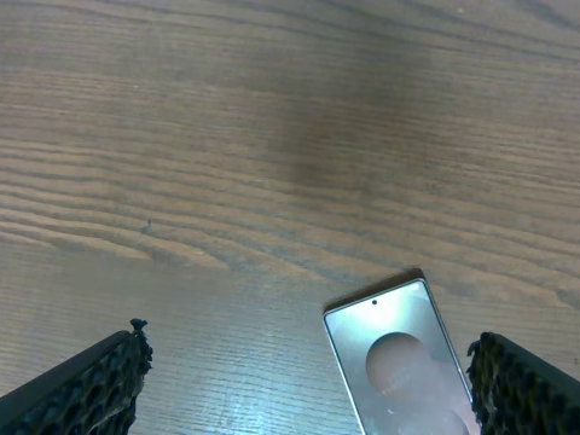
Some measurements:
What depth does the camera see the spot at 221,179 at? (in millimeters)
approximately 306 millimeters
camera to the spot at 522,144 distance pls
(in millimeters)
approximately 291 millimeters
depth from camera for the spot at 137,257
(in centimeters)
approximately 30.2 centimeters
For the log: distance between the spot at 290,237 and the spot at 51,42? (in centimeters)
approximately 25.9 centimeters
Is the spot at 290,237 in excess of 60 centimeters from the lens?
no
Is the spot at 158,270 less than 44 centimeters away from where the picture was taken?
yes
